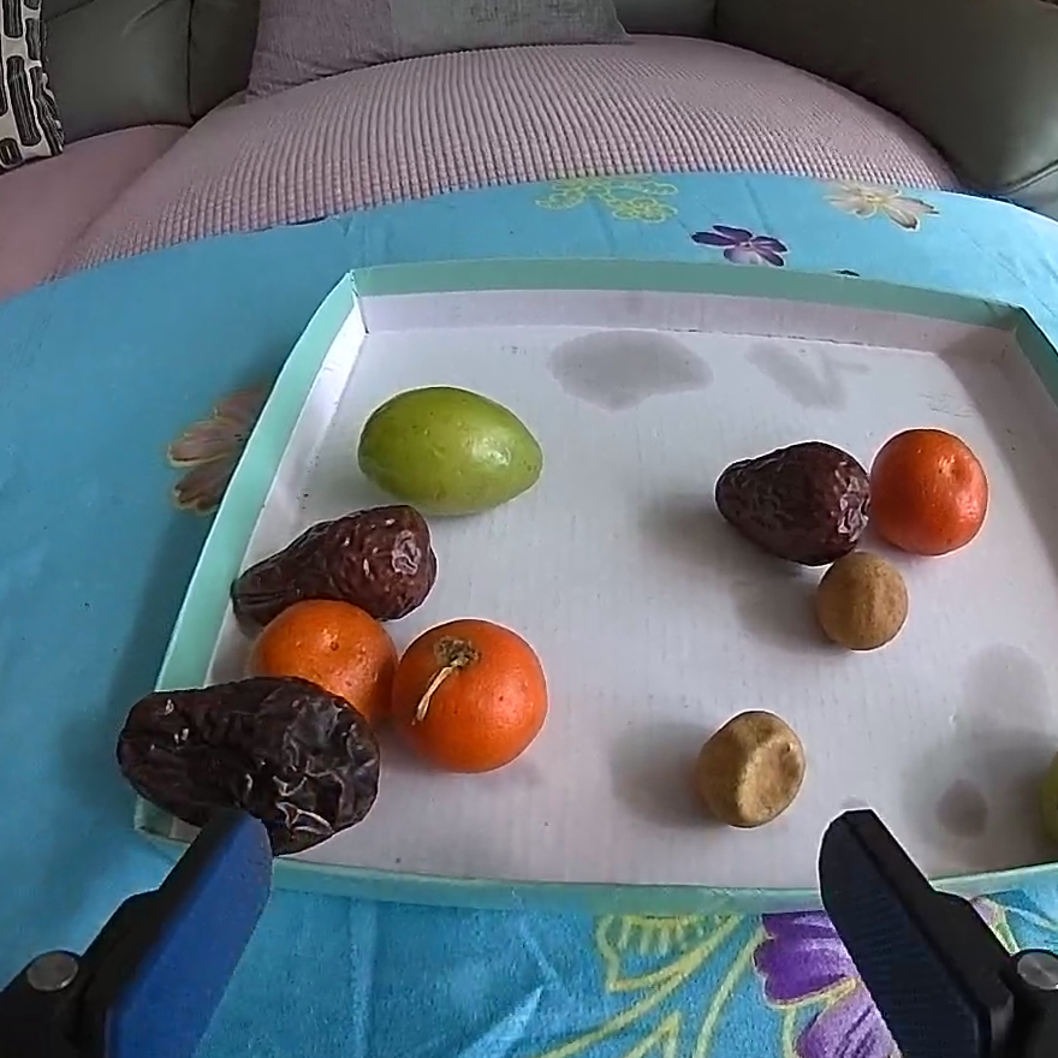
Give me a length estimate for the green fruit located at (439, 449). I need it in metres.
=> 0.05 m
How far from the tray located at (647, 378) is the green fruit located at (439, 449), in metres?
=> 0.10 m
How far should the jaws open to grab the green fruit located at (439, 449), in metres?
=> 0.04 m
